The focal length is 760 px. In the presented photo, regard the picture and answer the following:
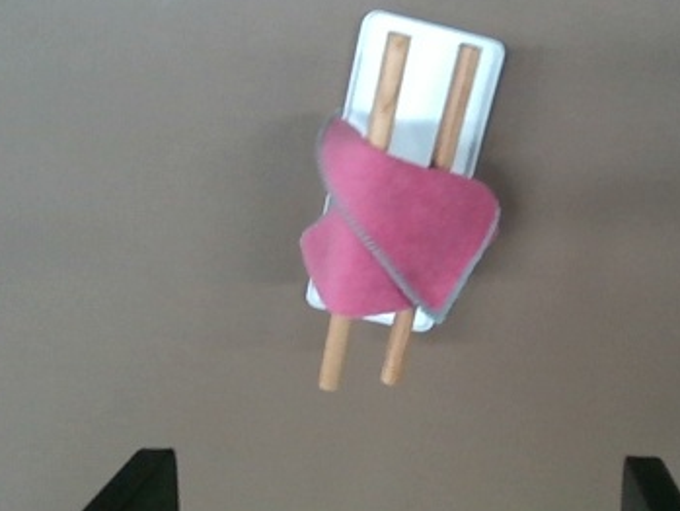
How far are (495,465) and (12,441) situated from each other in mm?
434

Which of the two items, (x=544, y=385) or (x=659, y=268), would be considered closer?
(x=659, y=268)

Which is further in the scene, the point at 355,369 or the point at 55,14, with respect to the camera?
the point at 355,369

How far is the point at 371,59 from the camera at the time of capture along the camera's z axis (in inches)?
21.91

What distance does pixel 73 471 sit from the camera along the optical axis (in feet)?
2.411

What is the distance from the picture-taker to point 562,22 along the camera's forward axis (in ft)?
1.727

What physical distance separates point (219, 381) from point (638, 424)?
36.3cm

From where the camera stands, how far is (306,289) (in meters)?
0.634

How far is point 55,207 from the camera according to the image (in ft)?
2.111

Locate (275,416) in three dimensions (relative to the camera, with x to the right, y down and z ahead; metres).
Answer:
(-0.054, 0.139, 0.682)

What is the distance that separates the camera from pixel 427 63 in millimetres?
547

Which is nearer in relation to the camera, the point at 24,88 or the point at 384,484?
the point at 24,88

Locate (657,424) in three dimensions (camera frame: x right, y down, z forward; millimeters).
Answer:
(272, 145, 624)

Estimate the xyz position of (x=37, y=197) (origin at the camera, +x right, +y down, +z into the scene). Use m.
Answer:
(-0.240, -0.047, 0.643)

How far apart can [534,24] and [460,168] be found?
0.121 meters

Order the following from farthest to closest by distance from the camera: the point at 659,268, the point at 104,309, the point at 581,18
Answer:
the point at 104,309
the point at 659,268
the point at 581,18

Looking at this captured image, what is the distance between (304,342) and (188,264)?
0.115 meters

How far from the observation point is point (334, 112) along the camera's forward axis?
0.578 m

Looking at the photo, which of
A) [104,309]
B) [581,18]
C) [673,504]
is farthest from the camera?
[104,309]

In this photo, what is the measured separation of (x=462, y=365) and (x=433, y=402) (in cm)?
4.4

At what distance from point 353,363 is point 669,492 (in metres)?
0.526

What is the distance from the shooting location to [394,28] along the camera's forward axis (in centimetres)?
54.2

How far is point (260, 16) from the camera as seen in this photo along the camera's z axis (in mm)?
563
